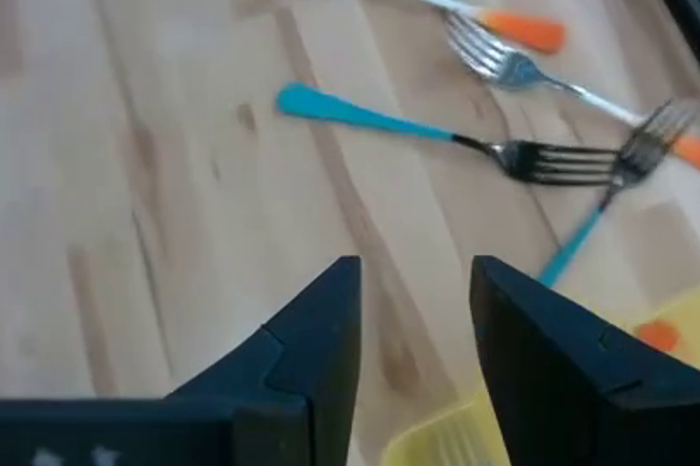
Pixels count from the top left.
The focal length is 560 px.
Gripper's leading side when heading for the teal-handled fork at (544,165), camera view: right or left?
[A] left
[B] right
[B]
For a grab at the centre of this view, which way would the grab be too far relative to the teal-handled fork at (544,165), left or right?
[A] right
[B] left
[B]
